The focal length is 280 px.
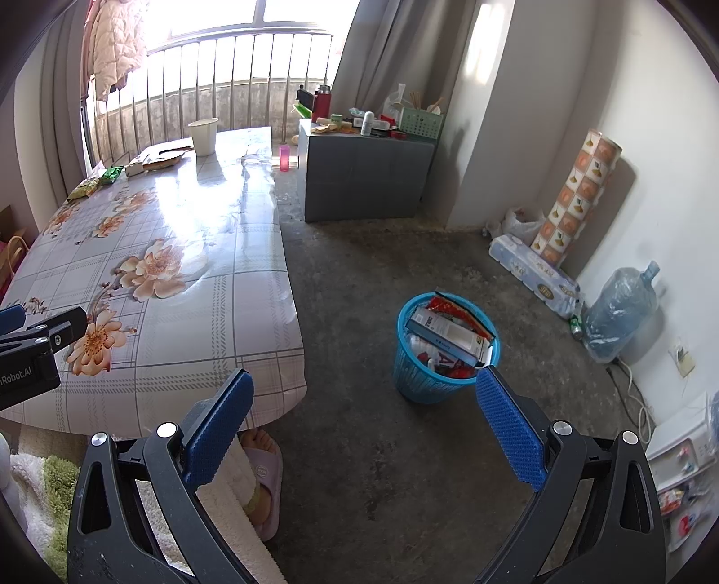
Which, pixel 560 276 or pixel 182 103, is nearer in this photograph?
pixel 560 276

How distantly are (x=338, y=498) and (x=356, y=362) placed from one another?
1.213ft

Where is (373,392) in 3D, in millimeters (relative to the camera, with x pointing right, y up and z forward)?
(16, -255, 691)

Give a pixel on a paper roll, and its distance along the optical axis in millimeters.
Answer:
(580, 193), 892 millimeters

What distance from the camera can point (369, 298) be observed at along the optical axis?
916 millimetres

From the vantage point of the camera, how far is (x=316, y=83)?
1.73 m

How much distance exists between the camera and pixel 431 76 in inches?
41.67

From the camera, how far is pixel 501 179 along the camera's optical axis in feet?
3.88

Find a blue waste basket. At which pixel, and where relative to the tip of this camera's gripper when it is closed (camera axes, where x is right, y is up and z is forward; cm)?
[431,381], offset (12.6, -13.4, 38.8)

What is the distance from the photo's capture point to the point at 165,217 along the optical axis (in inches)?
11.88

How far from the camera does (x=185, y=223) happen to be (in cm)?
29.4

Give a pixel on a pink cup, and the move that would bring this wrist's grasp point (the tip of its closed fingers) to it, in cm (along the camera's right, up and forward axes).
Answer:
(286, 157), offset (-53.2, 94.1, 146.7)

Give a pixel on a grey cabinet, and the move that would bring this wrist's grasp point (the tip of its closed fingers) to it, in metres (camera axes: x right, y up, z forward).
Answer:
(364,174), offset (-0.011, 0.538, 0.949)

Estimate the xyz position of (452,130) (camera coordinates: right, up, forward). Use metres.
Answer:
(0.412, 0.788, 1.112)

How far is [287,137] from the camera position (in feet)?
6.63

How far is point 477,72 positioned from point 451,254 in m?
0.88

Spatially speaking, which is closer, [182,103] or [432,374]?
[432,374]

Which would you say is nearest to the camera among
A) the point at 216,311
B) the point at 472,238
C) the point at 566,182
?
the point at 216,311

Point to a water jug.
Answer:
(624,310)

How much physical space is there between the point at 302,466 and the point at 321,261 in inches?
27.84

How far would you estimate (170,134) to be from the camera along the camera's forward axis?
154.6 centimetres

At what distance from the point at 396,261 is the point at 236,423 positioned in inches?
40.25
